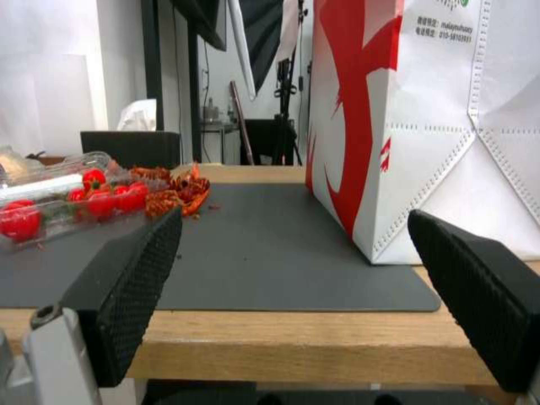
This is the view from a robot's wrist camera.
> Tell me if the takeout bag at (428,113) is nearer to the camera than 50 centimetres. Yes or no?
Yes.
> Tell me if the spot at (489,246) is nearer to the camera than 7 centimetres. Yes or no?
No.
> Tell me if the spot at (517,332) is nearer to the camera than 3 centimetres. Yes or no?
No.
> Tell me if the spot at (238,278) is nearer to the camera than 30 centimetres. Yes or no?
Yes.
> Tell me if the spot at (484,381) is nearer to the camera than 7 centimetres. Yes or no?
No.
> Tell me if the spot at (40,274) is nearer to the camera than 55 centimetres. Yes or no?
Yes.
